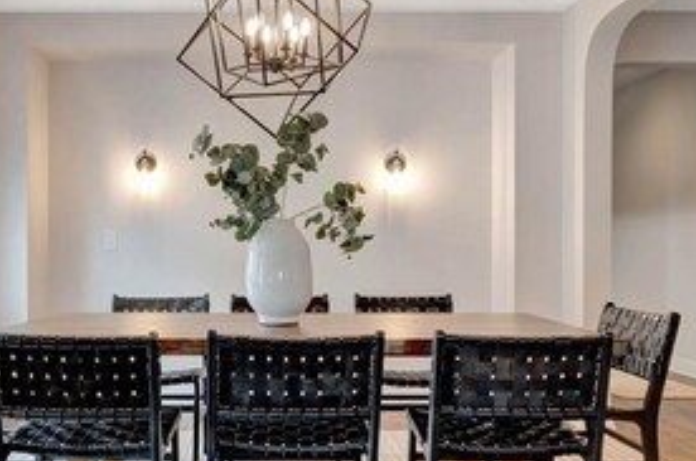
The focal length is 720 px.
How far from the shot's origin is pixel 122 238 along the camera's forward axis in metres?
5.10

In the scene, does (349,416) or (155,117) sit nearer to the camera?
(349,416)

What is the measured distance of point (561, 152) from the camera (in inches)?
198

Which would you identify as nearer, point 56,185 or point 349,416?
point 349,416

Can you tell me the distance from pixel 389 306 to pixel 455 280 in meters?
1.73

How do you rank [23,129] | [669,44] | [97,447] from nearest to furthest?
[97,447], [23,129], [669,44]

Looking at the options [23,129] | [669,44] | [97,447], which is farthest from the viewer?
[669,44]

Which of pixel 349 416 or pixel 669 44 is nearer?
pixel 349 416

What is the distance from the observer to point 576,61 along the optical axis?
493cm

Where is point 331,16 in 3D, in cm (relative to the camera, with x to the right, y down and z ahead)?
(-14, -143, 491)

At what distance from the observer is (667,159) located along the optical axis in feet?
23.0

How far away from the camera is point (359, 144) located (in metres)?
5.30

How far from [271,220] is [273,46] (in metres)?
0.77

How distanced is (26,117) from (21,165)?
0.33m

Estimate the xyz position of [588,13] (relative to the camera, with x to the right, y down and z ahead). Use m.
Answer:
(1.48, -1.35, 4.77)

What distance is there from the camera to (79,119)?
5105 mm

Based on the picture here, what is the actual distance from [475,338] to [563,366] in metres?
0.27

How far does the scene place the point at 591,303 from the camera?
4.79 meters

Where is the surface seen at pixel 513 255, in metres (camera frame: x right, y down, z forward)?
(1.08, 0.18, 4.97)

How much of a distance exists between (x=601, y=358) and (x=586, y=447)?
28cm

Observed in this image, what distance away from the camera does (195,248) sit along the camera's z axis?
5146 millimetres

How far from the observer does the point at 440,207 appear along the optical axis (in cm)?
537

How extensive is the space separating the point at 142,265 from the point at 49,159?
1.02 m
